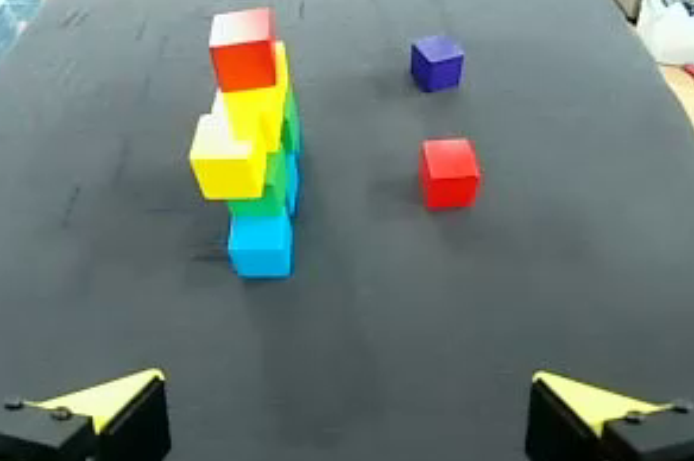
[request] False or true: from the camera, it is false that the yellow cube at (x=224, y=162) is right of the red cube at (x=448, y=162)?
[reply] true
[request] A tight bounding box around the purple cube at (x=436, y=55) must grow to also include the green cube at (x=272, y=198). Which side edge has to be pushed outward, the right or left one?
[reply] left
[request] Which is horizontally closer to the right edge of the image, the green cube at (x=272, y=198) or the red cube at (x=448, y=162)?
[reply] the red cube
